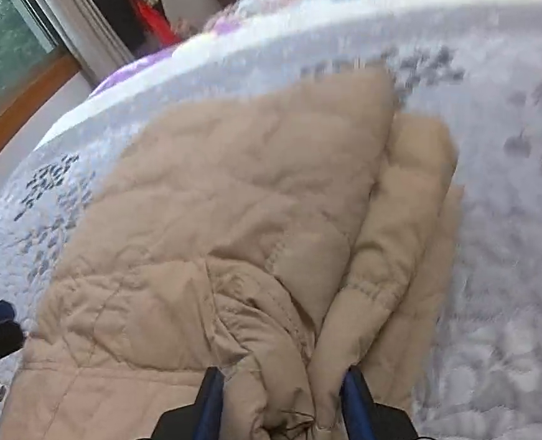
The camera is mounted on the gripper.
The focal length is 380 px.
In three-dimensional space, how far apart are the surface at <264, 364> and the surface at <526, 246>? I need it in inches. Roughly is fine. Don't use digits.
Seven inches.
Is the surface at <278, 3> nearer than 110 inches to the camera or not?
Yes.
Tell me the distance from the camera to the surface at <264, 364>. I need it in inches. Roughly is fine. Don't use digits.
Five inches.
